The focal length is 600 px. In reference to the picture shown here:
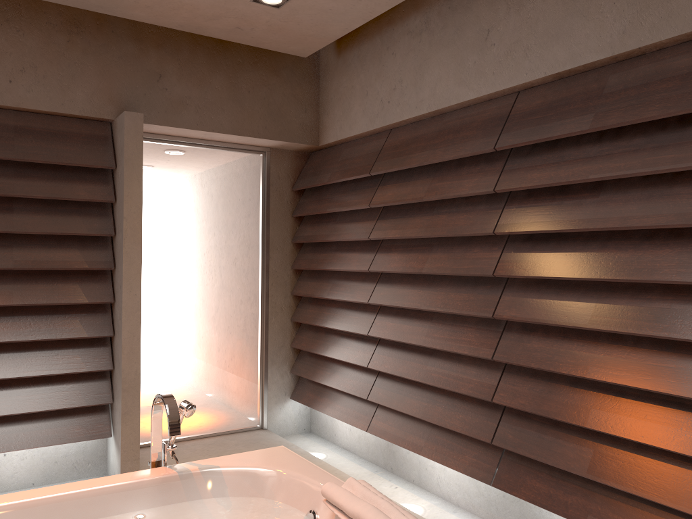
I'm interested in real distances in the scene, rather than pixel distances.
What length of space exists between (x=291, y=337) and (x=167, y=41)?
214 cm

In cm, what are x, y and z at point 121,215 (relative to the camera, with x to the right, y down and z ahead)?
(-122, -24, 327)

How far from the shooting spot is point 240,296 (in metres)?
4.17

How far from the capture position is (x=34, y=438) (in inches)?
125

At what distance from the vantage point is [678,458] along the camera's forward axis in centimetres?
207

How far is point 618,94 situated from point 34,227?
2.86 meters

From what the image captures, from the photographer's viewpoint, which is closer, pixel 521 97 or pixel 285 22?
pixel 521 97

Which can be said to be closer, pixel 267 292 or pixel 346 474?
pixel 346 474

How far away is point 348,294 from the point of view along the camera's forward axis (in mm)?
3731

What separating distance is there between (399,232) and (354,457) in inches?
61.7

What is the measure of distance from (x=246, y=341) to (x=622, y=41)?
295cm

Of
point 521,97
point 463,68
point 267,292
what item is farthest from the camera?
point 267,292

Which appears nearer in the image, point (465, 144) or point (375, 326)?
point (465, 144)

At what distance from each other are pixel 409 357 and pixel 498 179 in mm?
1116

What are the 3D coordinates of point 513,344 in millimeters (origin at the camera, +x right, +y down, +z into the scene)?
(741, 374, 2643)

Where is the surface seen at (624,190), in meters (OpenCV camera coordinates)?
(1.04, -0.26, 2.25)

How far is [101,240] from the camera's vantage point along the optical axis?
3.42m

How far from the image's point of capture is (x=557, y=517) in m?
2.60

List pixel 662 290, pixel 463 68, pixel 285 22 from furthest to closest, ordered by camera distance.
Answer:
pixel 285 22 > pixel 463 68 > pixel 662 290

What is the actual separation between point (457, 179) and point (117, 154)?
6.24 ft

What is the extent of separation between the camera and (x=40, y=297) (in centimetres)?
319

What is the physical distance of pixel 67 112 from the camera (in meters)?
3.31

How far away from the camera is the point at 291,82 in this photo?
13.3ft
